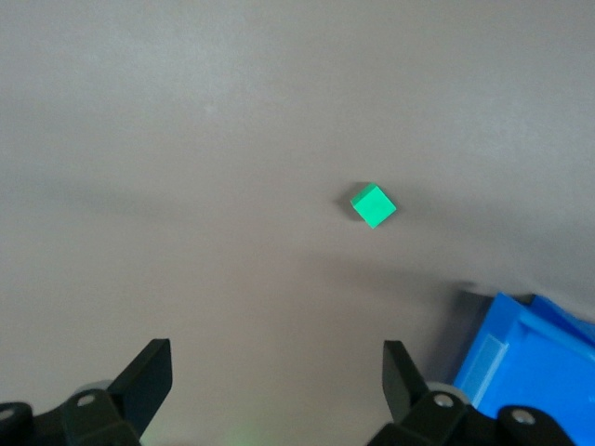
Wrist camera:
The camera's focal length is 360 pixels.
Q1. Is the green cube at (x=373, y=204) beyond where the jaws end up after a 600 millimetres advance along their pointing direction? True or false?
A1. False

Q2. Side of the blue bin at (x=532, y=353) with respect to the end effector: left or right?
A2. right

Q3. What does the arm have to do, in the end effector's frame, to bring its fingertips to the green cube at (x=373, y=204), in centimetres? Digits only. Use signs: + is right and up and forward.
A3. [8.9, 6.6, 23.5]

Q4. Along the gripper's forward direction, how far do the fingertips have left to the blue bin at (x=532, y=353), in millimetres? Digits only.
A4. 274

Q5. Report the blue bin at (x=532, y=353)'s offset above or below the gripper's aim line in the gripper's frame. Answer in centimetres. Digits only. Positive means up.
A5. -12.1

